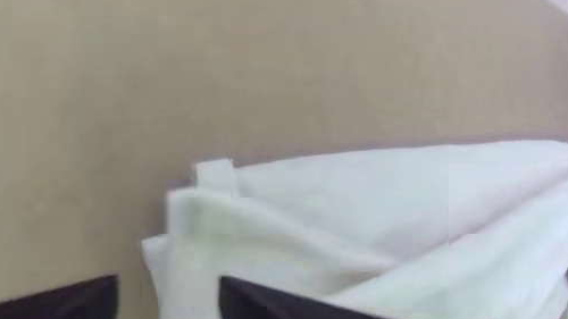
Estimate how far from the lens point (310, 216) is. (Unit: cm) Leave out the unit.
20.3
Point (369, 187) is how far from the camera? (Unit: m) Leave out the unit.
0.224
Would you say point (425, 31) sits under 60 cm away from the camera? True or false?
True
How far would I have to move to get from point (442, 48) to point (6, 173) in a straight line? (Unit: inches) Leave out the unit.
12.3
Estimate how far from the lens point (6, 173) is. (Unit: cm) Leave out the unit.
14.9
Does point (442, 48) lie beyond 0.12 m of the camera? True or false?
True
